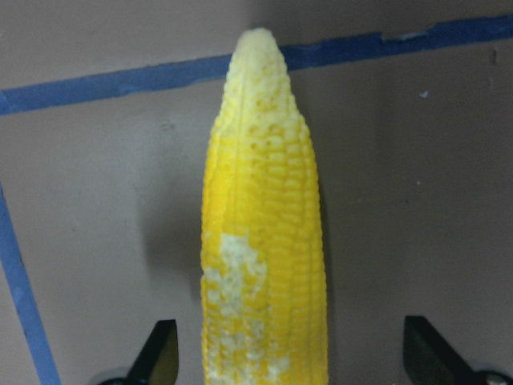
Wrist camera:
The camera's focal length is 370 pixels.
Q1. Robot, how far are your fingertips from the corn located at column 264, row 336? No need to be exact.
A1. ~0.04 meters.

